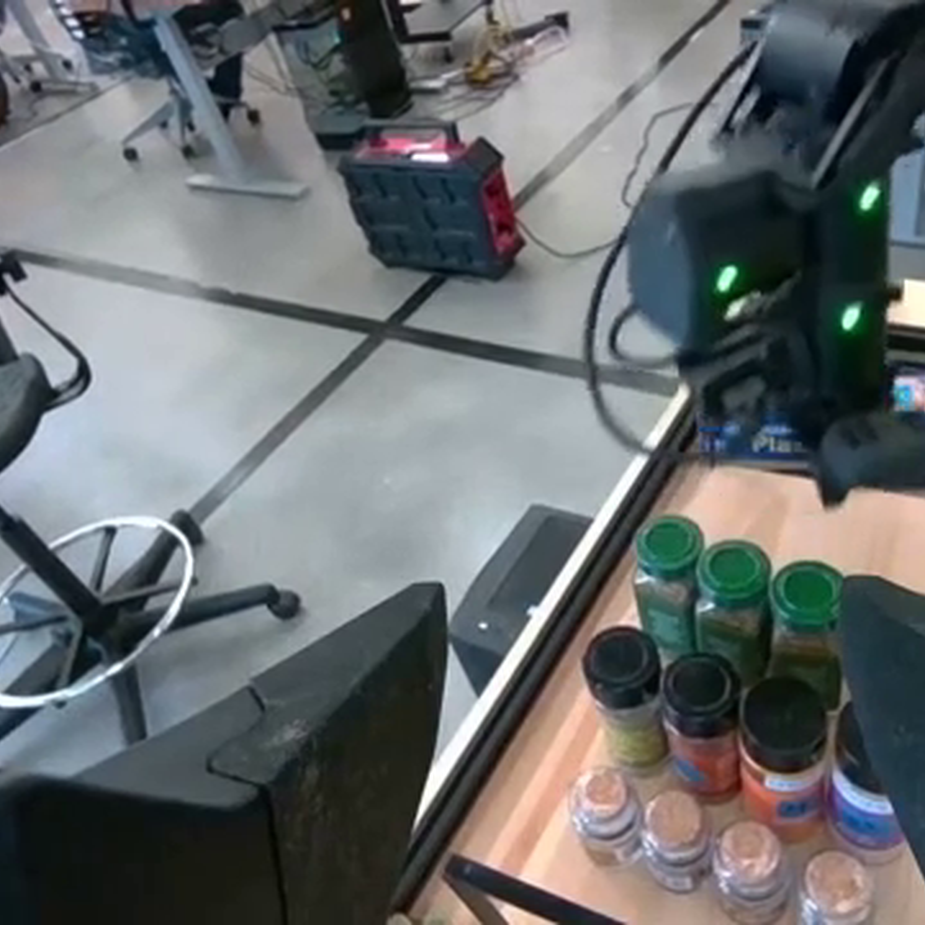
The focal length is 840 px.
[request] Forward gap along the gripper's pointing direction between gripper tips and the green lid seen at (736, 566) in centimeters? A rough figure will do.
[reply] 35 cm
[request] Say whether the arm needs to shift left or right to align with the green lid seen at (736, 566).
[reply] Right
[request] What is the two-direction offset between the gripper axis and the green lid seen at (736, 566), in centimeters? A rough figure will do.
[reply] 9 cm to the right, then 17 cm down
